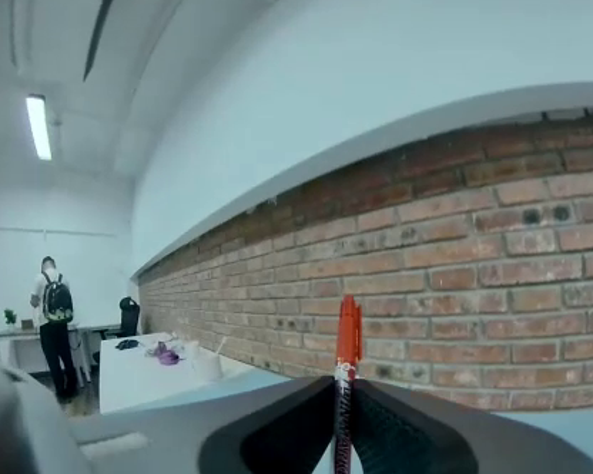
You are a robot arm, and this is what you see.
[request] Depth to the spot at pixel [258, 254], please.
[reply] The spot at pixel [258, 254] sits about 86.8 centimeters away.
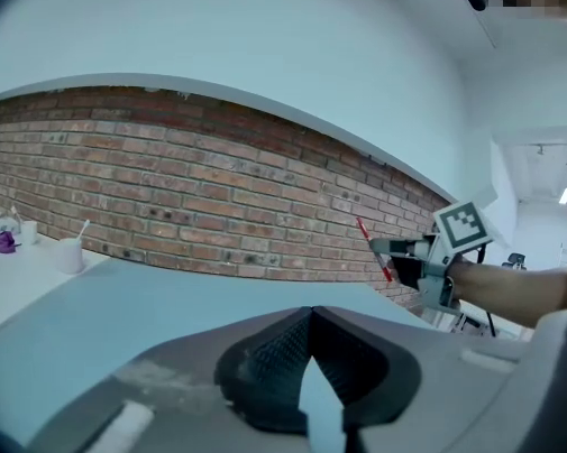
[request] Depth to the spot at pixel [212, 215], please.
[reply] The spot at pixel [212, 215] sits about 60.3 centimeters away.
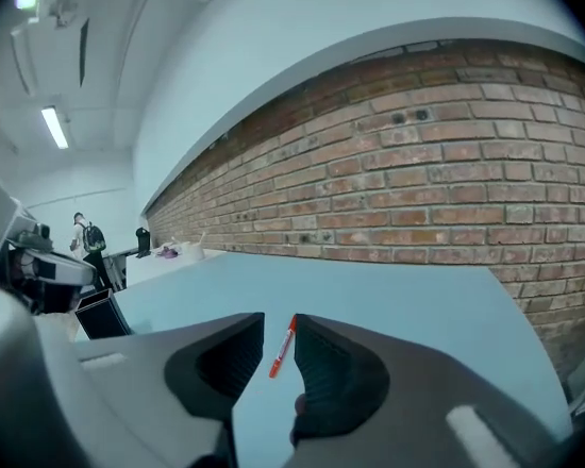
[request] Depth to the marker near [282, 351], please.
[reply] The marker near [282, 351] sits about 21.6 centimeters away.
